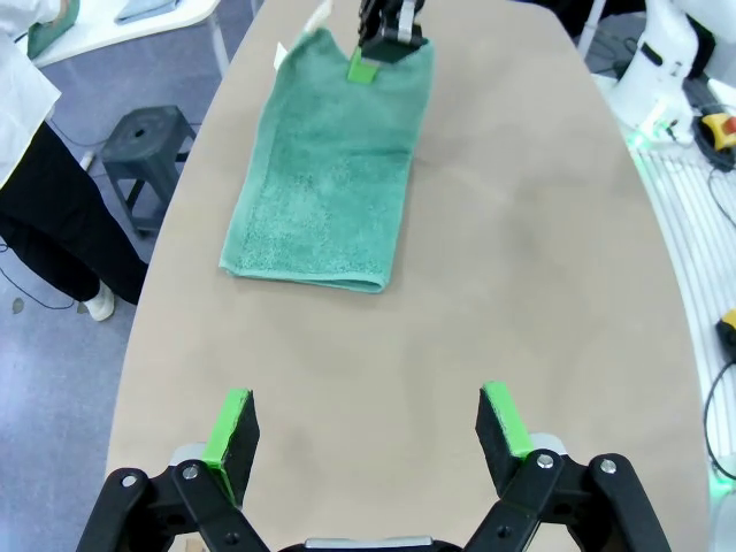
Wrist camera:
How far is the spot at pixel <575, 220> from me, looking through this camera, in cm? It's 43.2 cm away.
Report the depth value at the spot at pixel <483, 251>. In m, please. About 0.414 m.
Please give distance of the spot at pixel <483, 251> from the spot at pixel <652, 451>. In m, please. About 0.270 m, straight-line.
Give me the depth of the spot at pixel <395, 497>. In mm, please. The depth is 308 mm.
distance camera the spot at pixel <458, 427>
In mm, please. Maybe 335 mm.
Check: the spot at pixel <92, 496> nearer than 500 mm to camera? No
